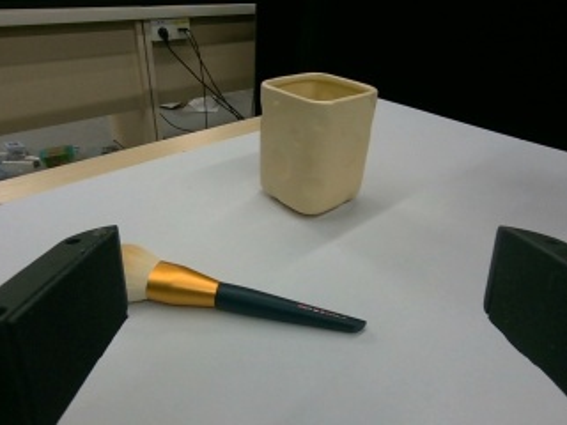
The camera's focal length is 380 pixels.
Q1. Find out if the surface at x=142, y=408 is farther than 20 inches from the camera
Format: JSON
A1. {"answer": false}

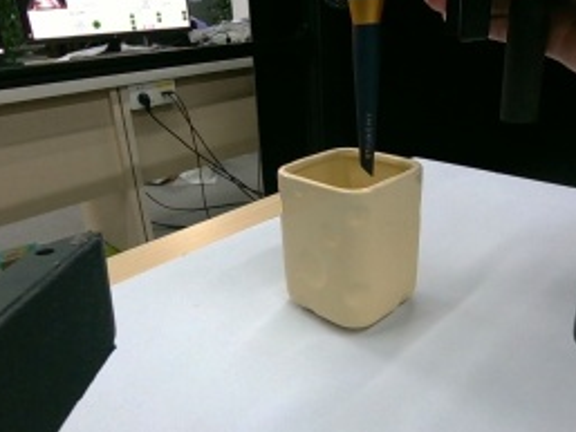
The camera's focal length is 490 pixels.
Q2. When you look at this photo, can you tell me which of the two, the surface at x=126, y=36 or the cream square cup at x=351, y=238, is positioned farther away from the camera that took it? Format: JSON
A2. {"answer": "surface at x=126, y=36"}

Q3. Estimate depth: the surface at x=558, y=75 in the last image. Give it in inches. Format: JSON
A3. {"answer_in": 40.2}

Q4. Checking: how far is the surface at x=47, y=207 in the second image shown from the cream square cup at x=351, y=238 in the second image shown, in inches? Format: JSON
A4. {"answer_in": 55.4}

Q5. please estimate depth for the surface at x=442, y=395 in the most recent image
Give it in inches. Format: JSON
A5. {"answer_in": 11.1}

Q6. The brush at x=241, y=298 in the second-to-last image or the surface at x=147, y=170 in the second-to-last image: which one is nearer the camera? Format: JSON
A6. {"answer": "brush at x=241, y=298 in the second-to-last image"}

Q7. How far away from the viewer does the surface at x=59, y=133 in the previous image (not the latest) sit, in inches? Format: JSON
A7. {"answer_in": 79.0}

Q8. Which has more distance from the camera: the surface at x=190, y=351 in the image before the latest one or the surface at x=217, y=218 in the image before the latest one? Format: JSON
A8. {"answer": "surface at x=217, y=218 in the image before the latest one"}

